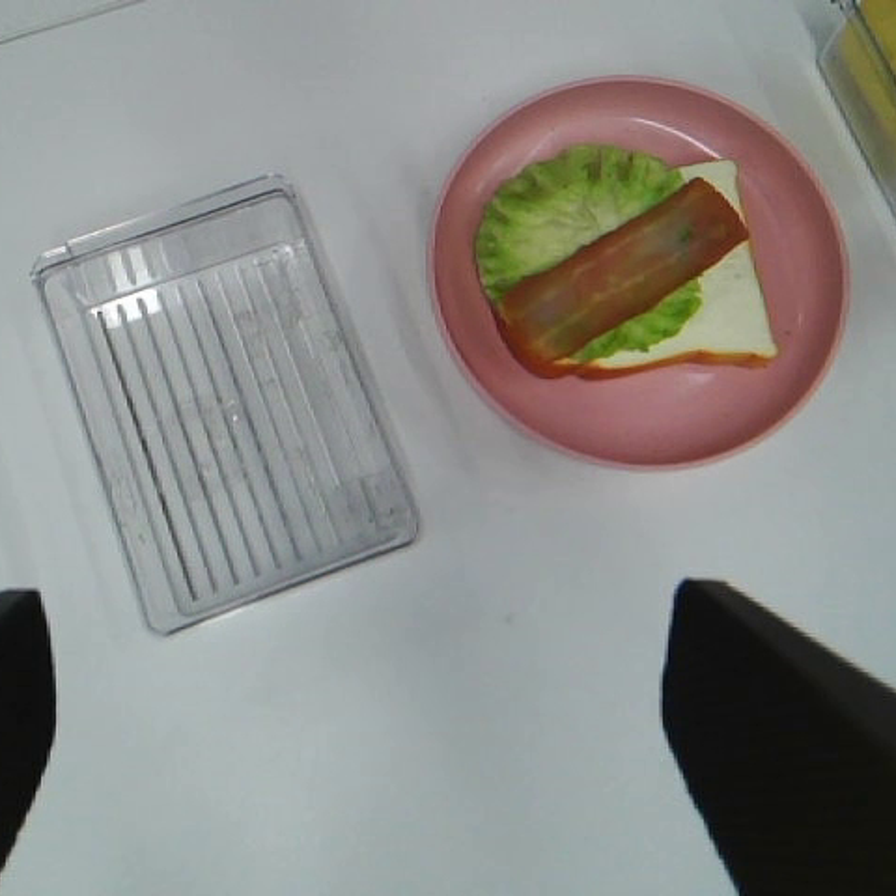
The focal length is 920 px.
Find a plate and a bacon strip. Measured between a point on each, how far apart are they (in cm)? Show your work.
Plate: pixel (682, 415), depth ≈ 47.1 cm
Bacon strip: pixel (615, 279), depth ≈ 46.0 cm
Offset in the image plane ≈ 7.7 cm
Depth offset = 47.1 − 46.0 = 1.1 cm
Straight-line distance = √(offset in the image plane² + depth offset²) = √(7.7² + 1.1²) = 7.8 cm
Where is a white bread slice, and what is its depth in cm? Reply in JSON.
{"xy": [727, 331], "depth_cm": 46.1}
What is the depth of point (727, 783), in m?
0.105
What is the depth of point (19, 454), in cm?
47.5
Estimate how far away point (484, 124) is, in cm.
51.4
